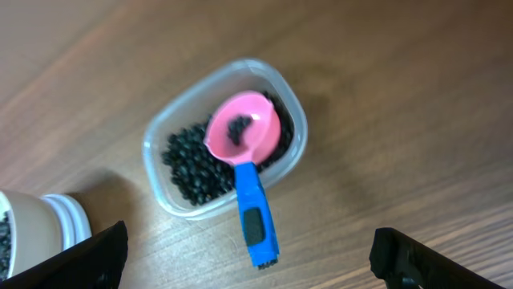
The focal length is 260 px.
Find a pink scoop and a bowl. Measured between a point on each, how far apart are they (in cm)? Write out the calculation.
Pink scoop: at (248, 103), depth ≈ 26.9 cm
Bowl: at (246, 75), depth ≈ 25.2 cm
Offset across the image ≈ 2.6 cm
Depth offset = 26.9 - 25.2 = 1.7 cm
Total distance = √(offset across the image² + depth offset²) = √(2.6² + 1.7²) = 3.1 cm
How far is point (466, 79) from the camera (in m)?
0.241
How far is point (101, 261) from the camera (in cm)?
7.9
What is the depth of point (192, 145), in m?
0.285
